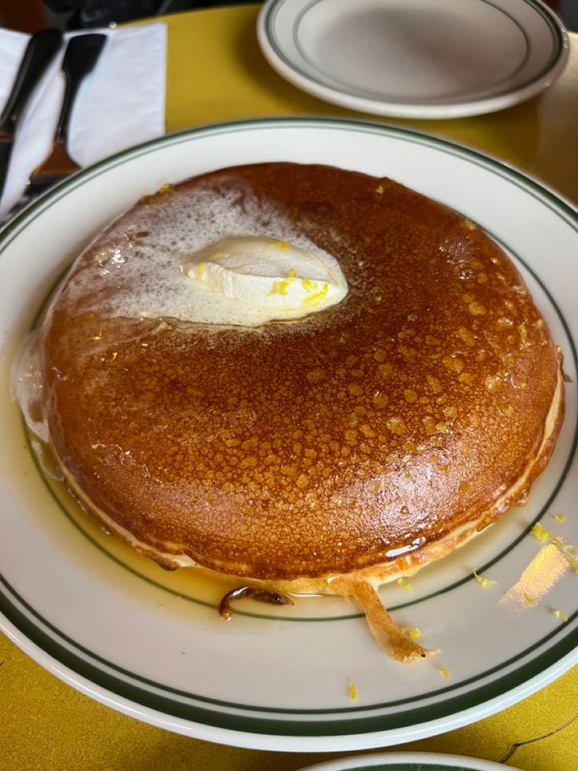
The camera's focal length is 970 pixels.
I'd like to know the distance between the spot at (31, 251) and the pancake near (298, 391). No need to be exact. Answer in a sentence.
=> Between the spot at (31, 251) and the pancake near (298, 391), the distance is 17 centimeters.
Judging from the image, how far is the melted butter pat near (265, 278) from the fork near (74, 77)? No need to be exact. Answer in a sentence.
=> The direct distance between the melted butter pat near (265, 278) and the fork near (74, 77) works out to 24 centimeters.
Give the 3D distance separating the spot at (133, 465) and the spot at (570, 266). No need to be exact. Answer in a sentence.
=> The straight-line distance between the spot at (133, 465) and the spot at (570, 266) is 22 centimeters.
